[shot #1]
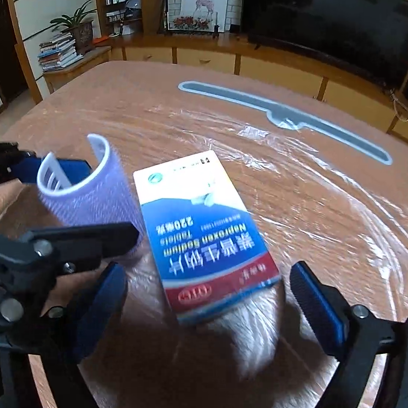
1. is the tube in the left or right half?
Left
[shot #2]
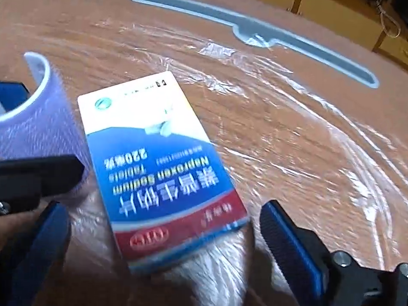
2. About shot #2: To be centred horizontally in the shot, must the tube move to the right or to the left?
Right
